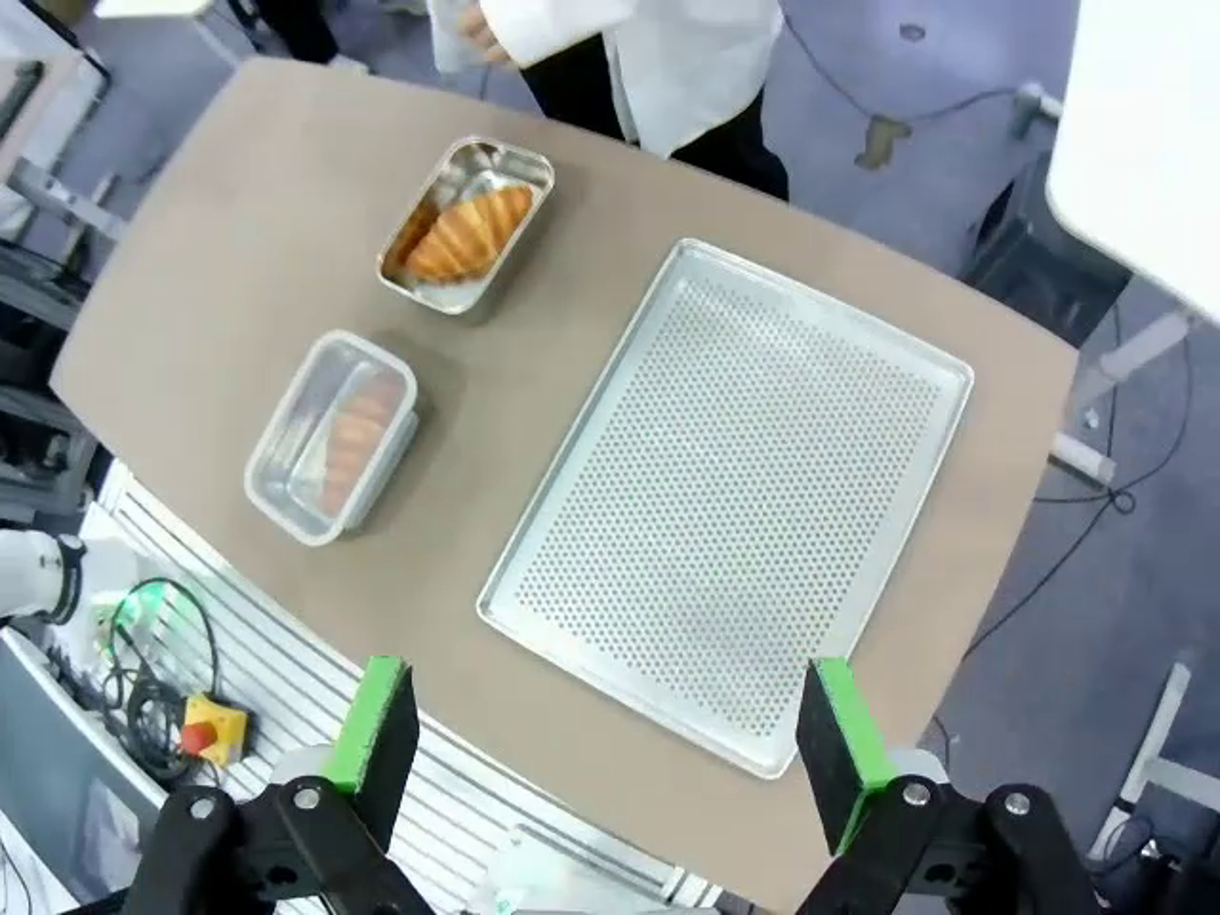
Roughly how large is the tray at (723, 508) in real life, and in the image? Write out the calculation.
Real size: about 41.3 cm
Edges: (622, 702), (840, 302)
Apparent size = sqrt((840 - 622)^2 + (702 - 302)^2) = 456 px
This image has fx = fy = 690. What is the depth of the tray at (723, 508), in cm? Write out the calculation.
Distance from the camera = focal length * real size / apparent size = 690 * 41.3 / 456 = 62.5 cm
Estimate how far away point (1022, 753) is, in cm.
126.5
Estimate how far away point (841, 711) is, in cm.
10.8
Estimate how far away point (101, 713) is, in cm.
80.9
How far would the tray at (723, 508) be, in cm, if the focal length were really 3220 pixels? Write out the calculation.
Distance from the camera = focal length * real size / apparent size = 3220 * 41.3 / 456 = 291.6 cm
